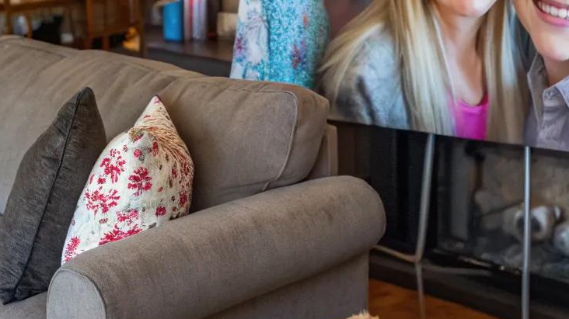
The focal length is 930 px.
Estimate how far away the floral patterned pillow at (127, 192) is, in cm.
201.4
